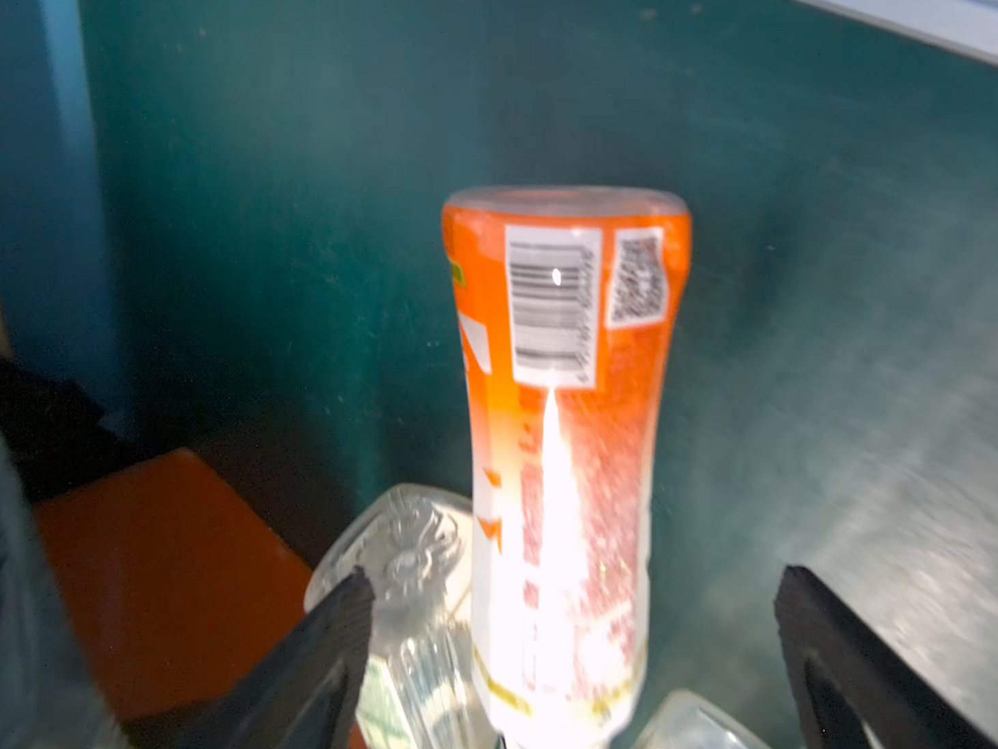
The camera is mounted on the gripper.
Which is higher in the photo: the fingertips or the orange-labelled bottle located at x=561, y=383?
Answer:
The orange-labelled bottle located at x=561, y=383
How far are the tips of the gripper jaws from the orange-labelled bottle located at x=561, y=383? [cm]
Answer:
About 4.2 cm
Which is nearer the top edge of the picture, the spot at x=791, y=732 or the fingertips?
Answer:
The fingertips
